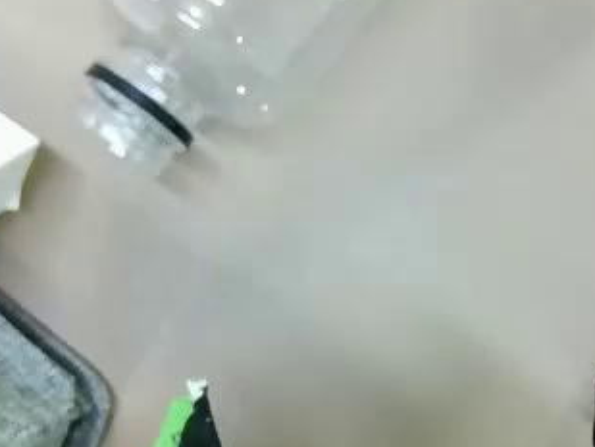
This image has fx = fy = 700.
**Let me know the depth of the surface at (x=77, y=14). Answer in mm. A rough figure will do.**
236mm from the camera.

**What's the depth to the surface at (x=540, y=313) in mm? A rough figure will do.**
Somewhere near 234mm.

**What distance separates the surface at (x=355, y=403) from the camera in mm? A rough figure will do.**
Maybe 238mm.

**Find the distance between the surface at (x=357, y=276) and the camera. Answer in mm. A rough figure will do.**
The surface at (x=357, y=276) sits about 239mm away.

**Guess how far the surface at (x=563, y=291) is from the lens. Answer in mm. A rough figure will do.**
I'd estimate 234mm.

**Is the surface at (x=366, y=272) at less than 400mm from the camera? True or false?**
True.

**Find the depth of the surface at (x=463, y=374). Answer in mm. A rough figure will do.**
The depth is 235mm.

